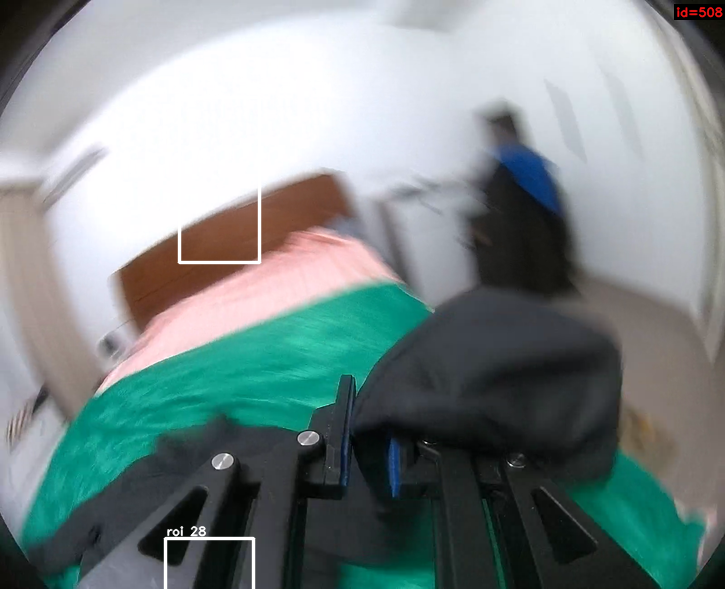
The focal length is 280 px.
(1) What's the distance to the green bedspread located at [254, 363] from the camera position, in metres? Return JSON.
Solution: {"result_m": 0.689}
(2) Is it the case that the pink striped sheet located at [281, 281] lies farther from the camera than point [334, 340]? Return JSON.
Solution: {"result": true}
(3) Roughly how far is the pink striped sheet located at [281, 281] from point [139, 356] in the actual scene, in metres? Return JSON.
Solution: {"result_m": 0.935}
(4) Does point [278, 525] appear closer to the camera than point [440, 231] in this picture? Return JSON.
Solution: {"result": true}
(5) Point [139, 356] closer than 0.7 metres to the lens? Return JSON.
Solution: {"result": false}
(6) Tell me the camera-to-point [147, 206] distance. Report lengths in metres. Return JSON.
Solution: {"result_m": 1.343}
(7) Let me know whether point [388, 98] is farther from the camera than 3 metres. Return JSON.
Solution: {"result": false}
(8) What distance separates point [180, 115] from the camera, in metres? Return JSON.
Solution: {"result_m": 1.190}
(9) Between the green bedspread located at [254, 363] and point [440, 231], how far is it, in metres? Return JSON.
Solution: {"result_m": 1.197}
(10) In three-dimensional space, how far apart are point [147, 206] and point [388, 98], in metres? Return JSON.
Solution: {"result_m": 1.788}
